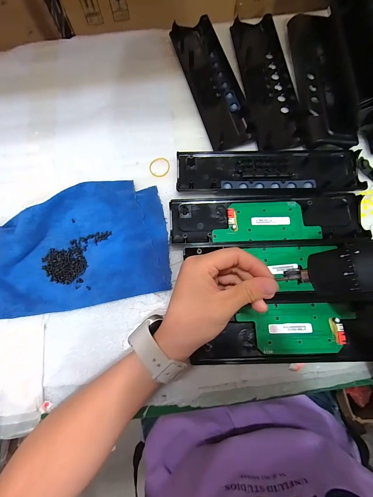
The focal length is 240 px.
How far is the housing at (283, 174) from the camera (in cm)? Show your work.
Endpoints: (177, 174), (357, 171)
Physical size: about 24.8 cm
Apparent size = sqrt((357 - 177)^2 + (174 - 171)^2) = 180 px
Depth = focal length * physical size / apparent size = 240 * 24.8 / 180 = 33.1 cm
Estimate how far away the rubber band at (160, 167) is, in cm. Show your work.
Endpoints: (149, 167), (170, 167)
Physical size: about 3.0 cm
Apparent size = 170 - 149 = 21 px
Depth = focal length * physical size / apparent size = 240 * 3.0 / 21 = 34.3 cm
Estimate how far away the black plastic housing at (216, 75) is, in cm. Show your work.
Endpoints: (175, 21), (225, 150)
Physical size: about 21.6 cm
Apparent size = sqrt((225 - 175)^2 + (150 - 21)^2) = 138 px
Depth = focal length * physical size / apparent size = 240 * 21.6 / 138 = 37.6 cm
